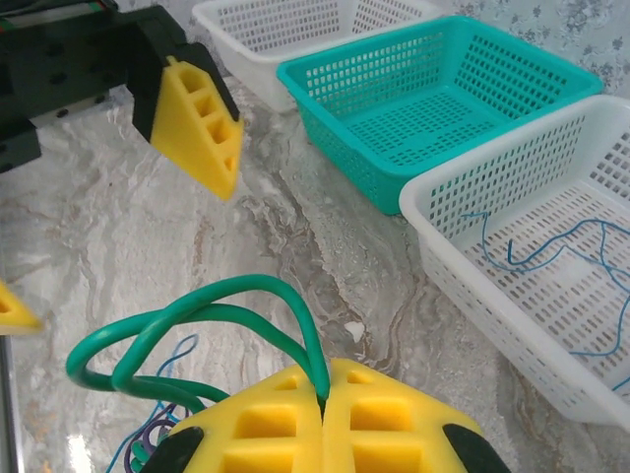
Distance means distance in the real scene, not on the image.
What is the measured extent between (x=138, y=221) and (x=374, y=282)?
0.951 feet

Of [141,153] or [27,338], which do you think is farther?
[141,153]

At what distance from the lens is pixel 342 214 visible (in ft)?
1.55

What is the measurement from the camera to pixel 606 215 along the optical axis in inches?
18.31

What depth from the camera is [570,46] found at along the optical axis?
1.654 ft

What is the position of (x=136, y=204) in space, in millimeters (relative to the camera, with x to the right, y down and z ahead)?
(-226, -41, 481)

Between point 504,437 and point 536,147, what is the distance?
0.30 metres

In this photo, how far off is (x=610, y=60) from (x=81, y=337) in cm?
67.9

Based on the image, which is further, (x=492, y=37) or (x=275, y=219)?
(x=492, y=37)

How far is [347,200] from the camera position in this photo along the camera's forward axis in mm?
487

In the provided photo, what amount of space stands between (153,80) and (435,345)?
1.046ft

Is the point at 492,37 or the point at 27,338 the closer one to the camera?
the point at 27,338

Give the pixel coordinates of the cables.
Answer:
[203, 313]

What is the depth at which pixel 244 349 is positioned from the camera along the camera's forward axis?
1.184 feet

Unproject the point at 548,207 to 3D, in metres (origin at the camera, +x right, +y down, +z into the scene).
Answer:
(0.288, -0.037, 0.473)

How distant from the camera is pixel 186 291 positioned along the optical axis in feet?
1.31

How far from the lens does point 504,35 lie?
1.838 feet

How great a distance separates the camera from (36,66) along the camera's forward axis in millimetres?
146
